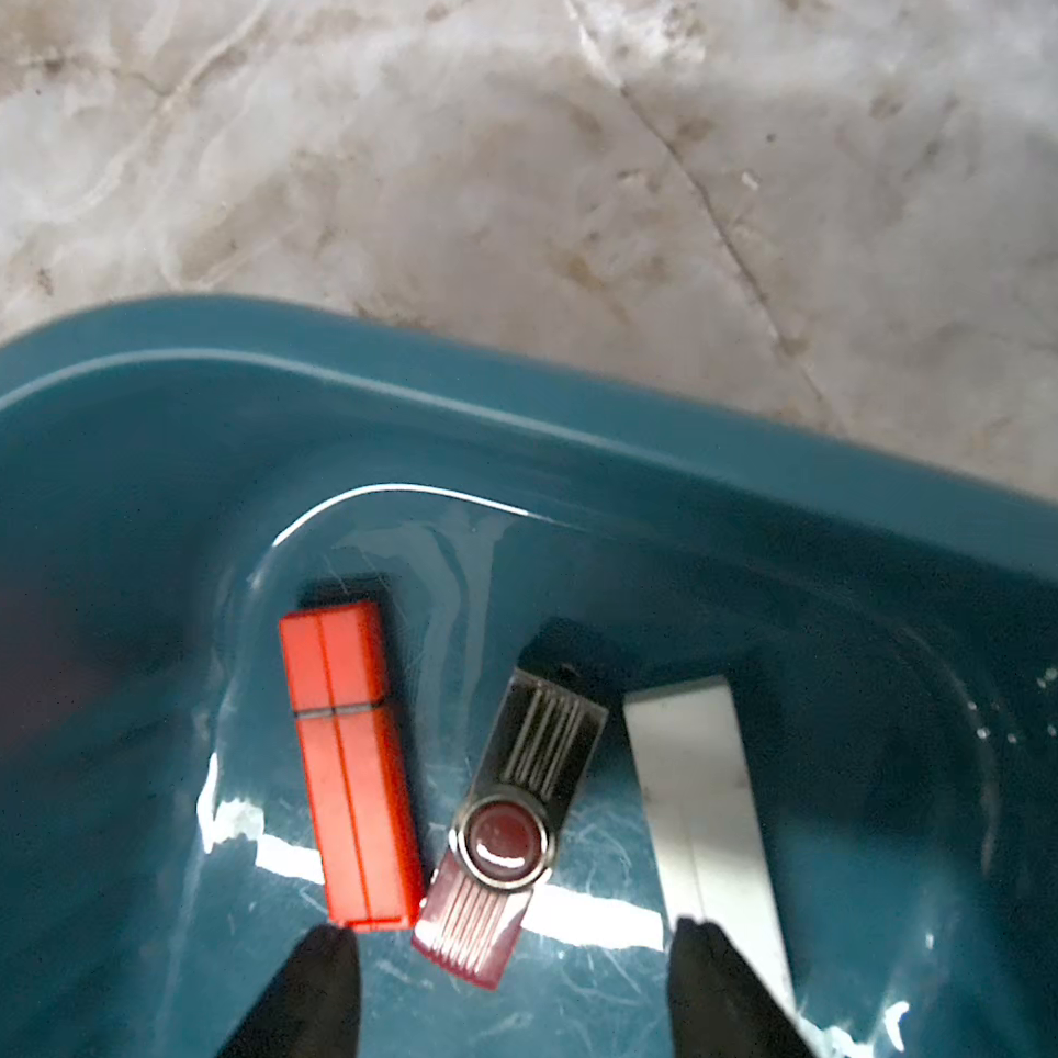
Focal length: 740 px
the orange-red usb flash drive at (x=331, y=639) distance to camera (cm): 13
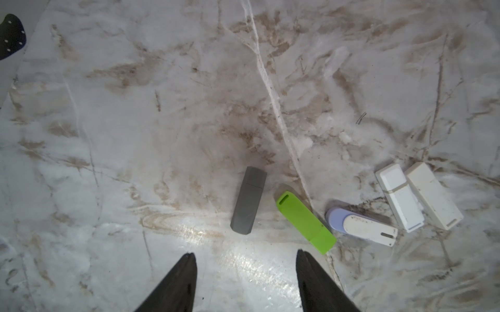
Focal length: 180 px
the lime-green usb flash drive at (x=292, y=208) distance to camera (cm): 15
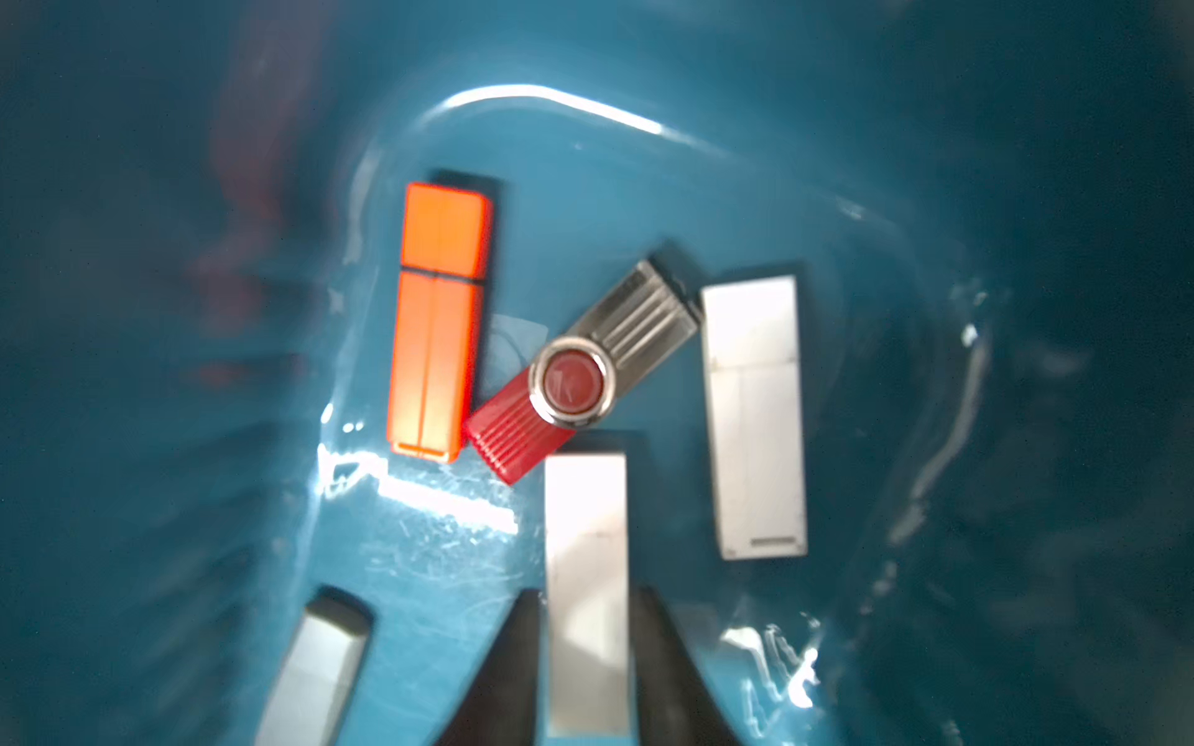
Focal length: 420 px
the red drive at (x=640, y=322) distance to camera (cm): 8
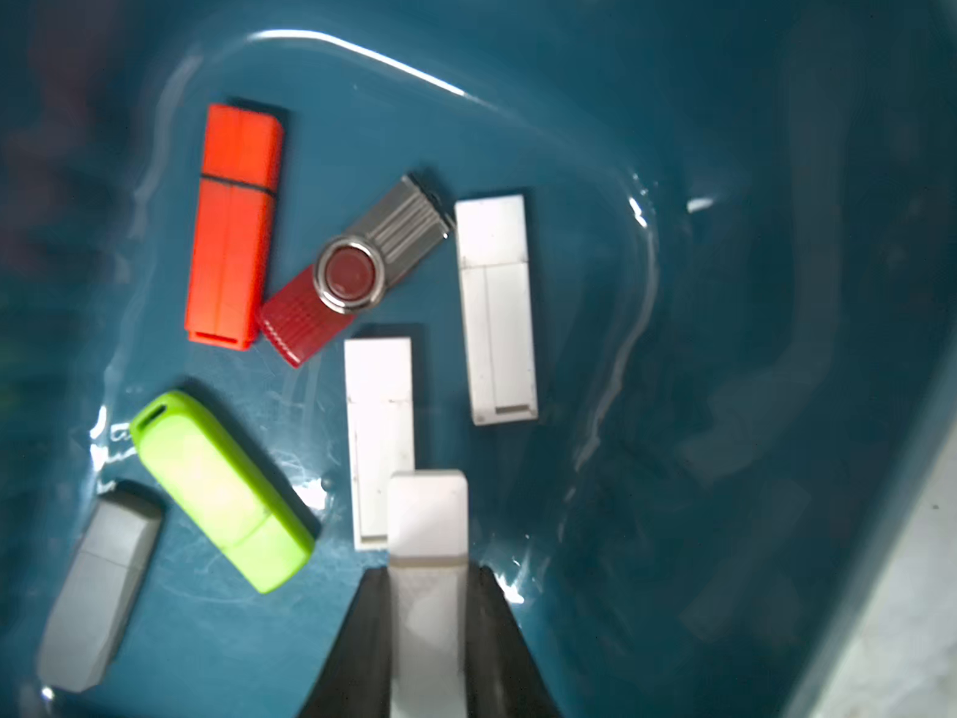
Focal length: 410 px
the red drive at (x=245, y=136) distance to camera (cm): 10
